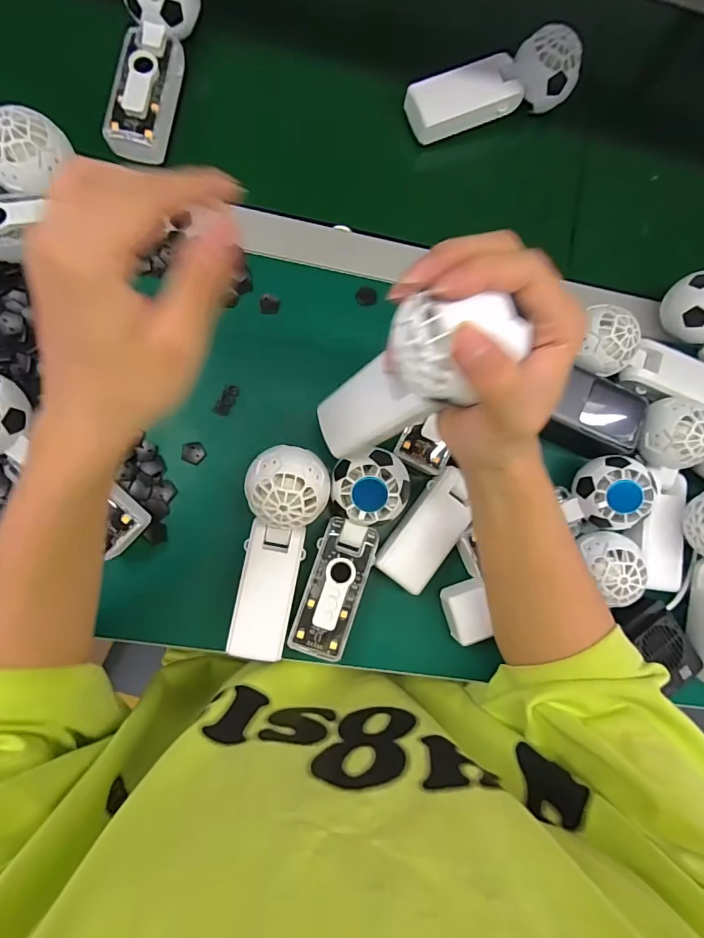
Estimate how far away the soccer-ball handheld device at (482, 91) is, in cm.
43.6
